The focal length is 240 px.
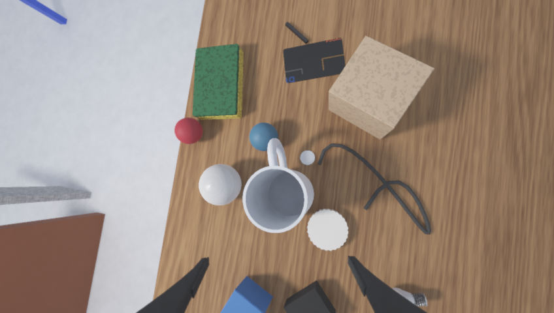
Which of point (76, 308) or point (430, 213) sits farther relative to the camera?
point (76, 308)

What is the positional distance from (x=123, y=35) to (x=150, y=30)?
0.198 m

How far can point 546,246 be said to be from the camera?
10.61 inches

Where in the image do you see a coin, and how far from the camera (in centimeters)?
(307, 157), 33.4 centimeters

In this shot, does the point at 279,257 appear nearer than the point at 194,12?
Yes

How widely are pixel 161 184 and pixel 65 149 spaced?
0.740 metres

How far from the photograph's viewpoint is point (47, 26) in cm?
164.6

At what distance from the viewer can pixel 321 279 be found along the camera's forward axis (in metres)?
0.317

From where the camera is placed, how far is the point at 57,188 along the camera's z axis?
54.58 inches

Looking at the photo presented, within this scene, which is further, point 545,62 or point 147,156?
point 147,156

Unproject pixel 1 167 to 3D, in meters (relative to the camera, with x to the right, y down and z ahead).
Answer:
(-1.847, 0.077, 1.605)

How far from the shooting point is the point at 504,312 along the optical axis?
272 mm

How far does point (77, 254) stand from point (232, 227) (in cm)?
140.5

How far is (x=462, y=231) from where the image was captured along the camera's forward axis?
0.945 feet

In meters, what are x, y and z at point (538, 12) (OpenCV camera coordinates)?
(0.322, -0.178, 0.294)

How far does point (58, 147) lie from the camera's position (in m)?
1.518

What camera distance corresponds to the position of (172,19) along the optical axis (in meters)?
1.430

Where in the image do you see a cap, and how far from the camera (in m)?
(327, 229), 0.309 m

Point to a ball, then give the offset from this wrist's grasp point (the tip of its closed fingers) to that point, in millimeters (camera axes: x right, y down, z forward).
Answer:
(219, 184), offset (-73, -19, 176)

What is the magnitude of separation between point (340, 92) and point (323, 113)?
7.5 centimetres

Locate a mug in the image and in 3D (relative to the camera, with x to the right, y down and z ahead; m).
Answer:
(277, 193), at (0.000, 0.053, 0.336)

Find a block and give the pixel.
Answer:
(309,300)
